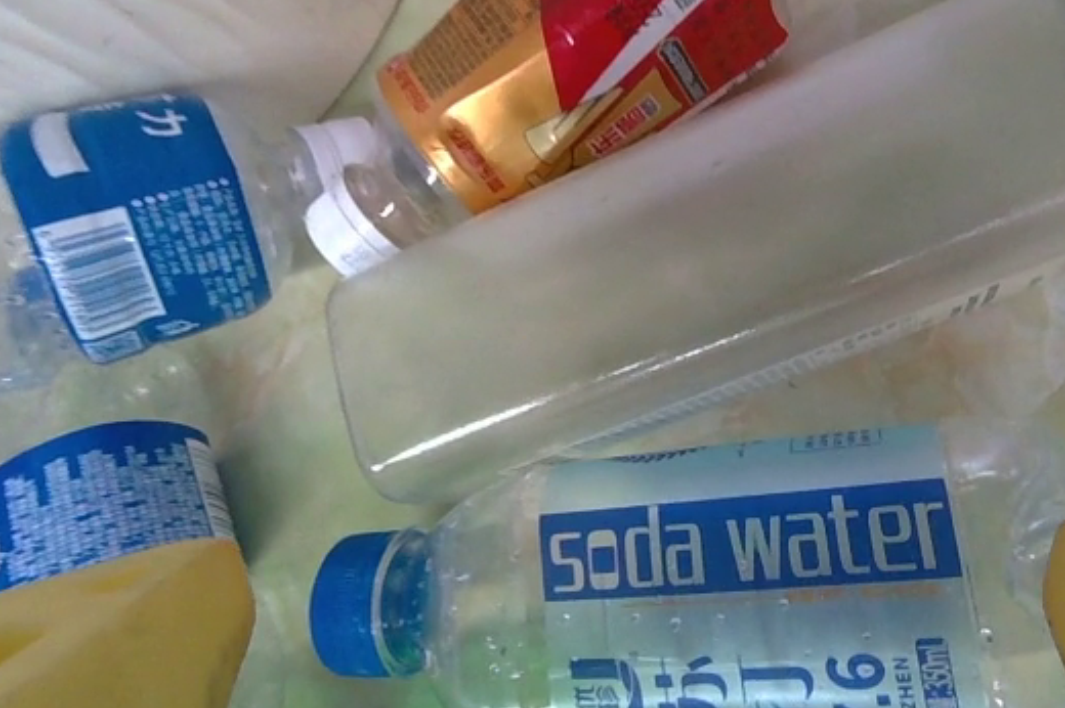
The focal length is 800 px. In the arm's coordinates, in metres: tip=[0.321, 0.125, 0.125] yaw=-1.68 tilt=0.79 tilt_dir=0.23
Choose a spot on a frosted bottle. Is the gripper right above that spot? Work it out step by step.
Frosted bottle: pixel (973, 150)
Where the gripper would land: (743, 546)
Error right in the image ~ 0.048 m
Error up in the image ~ 0.069 m
Image right, in the arm's axes = (cos(yaw), sin(yaw)) = (cos(-1.68), sin(-1.68)) = (-0.109, -0.994)
Image up, in the arm's axes = (-sin(yaw), cos(yaw)) = (0.994, -0.109)
Move = error right * image right + error up * image up = 0.048 * (-0.109, -0.994) + 0.069 * (0.994, -0.109) = (0.063, -0.055) m
Target = tip + move = (0.321, 0.125) + (0.063, -0.055) = (0.384, 0.070) m
Length of the move = sqrt(0.063**2 + (-0.055)**2) = 0.084 m
Lined up (within 0.02 m)? 0.084 >= 0.02, so no
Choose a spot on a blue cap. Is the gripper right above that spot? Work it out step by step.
Blue cap: pixel (367, 594)
Where the gripper would land: (743, 546)
Error right in the image ~ -0.087 m
Error up in the image ~ -0.011 m
Image right, in the arm's axes = (cos(yaw), sin(yaw)) = (cos(-1.68), sin(-1.68)) = (-0.109, -0.994)
Image up, in the arm's axes = (-sin(yaw), cos(yaw)) = (0.994, -0.109)
Move = error right * image right + error up * image up = -0.087 * (-0.109, -0.994) + (-0.011) * (0.994, -0.109) = (-0.001, 0.088) m
Target = tip + move = (0.321, 0.125) + (-0.001, 0.088) = (0.320, 0.213) m
Length of the move = sqrt((-0.001)**2 + 0.088**2) = 0.088 m
Lined up (within 0.02 m)? 0.088 >= 0.02, so no
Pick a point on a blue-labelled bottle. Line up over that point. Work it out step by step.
Blue-labelled bottle: pixel (136, 226)
Where the gripper would land: (743, 546)
Error right in the image ~ -0.135 m
Error up in the image ~ 0.072 m
Image right, in the arm's axes = (cos(yaw), sin(yaw)) = (cos(-1.68), sin(-1.68)) = (-0.109, -0.994)
Image up, in the arm's axes = (-sin(yaw), cos(yaw)) = (0.994, -0.109)
Move = error right * image right + error up * image up = -0.135 * (-0.109, -0.994) + 0.072 * (0.994, -0.109) = (0.086, 0.126) m
Target = tip + move = (0.321, 0.125) + (0.086, 0.126) = (0.407, 0.251) m
Length of the move = sqrt(0.086**2 + 0.126**2) = 0.153 m
Lined up before moving (within 0.02 m)? 0.153 >= 0.02, so no
